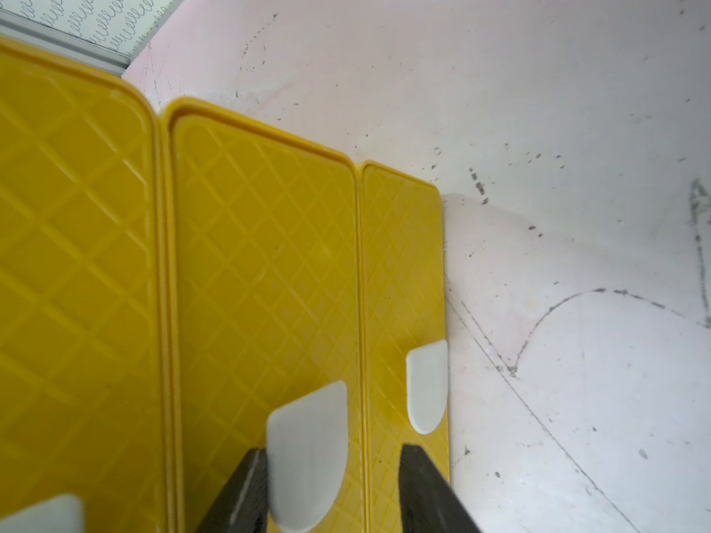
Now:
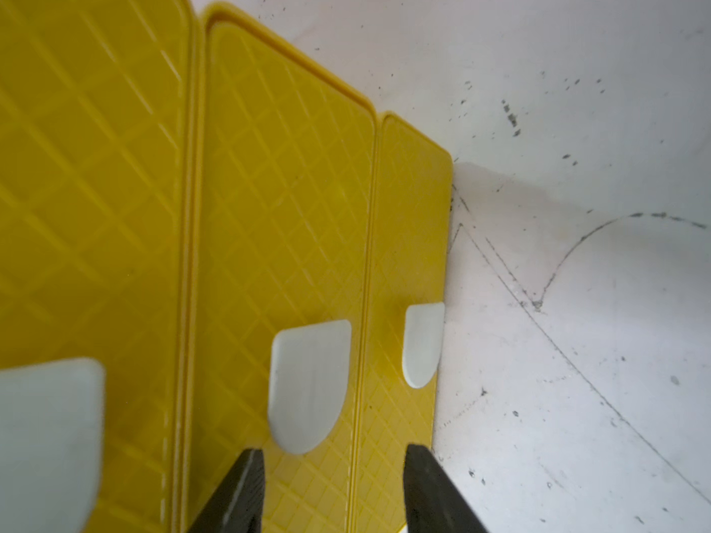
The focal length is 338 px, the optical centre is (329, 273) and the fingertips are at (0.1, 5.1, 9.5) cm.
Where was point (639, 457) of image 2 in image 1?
[614, 526]
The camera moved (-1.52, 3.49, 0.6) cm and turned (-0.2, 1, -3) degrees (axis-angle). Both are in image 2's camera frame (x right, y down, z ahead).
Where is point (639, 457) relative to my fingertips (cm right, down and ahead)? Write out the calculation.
Match in image 1: (614, 526)
Lens distortion: small
Without the rotation = (614, 526) rotated by (0.2, -1, 3) degrees = (590, 535)
Disparity in y = 535 - 457 = 78 px
Pixels from centre = 535 - 273 = 262 px
Depth = (focal length × move down - pixels from centre × move ahead) / disparity = (338 × 3.49 - 262 × 0.6) / 78 = (1179.62 - 157.2) / 78 = 1022.42 / 78 = 13.1 cm
Right of the camera ≈ 12.0 cm
Down from the camera ≈ 6.7 cm
From the fingertips = (right, down, depth) - fingertips = (12.0, 6.7, 13.1) - (0.1, 5.1, 9.5) = (11.9, 1.6, 3.6) cm
Between the fingers? no
